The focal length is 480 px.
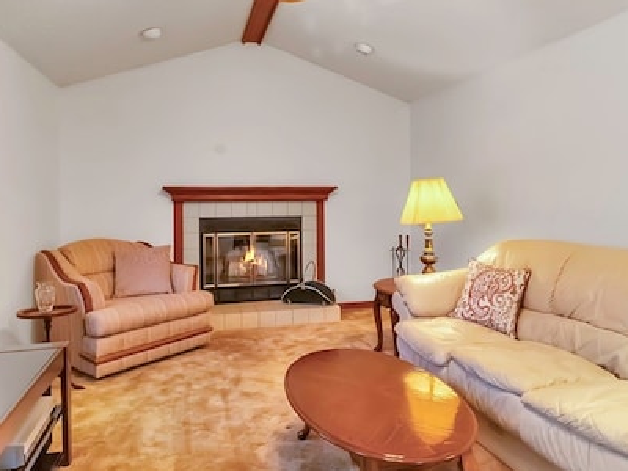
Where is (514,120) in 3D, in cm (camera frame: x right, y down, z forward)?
(156, -91, 366)

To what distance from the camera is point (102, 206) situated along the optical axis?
4.62 metres

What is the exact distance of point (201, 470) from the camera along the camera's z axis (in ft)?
7.26

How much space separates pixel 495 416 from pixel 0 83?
139 inches

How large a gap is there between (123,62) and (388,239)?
328 cm

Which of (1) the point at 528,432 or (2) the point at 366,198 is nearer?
(1) the point at 528,432

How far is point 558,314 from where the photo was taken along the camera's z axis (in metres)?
2.76

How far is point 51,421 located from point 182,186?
10.1 ft

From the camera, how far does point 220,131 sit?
492 cm

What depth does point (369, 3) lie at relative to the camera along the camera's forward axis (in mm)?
3396

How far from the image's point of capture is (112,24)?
11.0 feet

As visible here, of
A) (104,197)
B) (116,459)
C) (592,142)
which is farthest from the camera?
(104,197)

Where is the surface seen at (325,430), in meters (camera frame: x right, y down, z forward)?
(0.04, 0.69, 1.74)

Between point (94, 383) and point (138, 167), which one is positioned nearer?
point (94, 383)

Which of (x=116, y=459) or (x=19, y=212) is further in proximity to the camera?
(x=19, y=212)

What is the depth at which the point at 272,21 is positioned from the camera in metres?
4.34

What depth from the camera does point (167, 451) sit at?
7.81 feet

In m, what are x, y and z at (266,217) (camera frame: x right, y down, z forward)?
(-0.51, -0.20, 5.12)

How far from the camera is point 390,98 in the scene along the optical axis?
5.37 metres

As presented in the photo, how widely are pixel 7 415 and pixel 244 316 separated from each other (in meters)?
3.08

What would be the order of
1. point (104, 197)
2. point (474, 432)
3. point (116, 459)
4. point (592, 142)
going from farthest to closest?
point (104, 197), point (592, 142), point (116, 459), point (474, 432)

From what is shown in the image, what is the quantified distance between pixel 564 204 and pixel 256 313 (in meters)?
2.80

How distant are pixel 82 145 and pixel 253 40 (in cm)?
198
